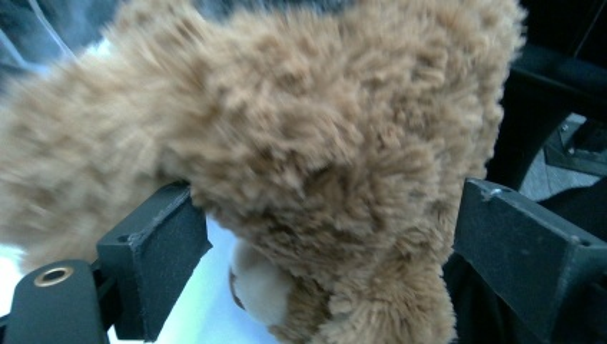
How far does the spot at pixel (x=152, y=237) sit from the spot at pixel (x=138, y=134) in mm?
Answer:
36
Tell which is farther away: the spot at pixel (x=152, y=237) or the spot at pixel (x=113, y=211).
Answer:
spot at pixel (x=113, y=211)
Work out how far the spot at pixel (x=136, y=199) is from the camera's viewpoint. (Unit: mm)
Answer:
92
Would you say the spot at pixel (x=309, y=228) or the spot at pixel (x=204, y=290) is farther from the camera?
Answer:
spot at pixel (x=204, y=290)
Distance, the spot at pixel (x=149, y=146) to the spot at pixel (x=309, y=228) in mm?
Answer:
53
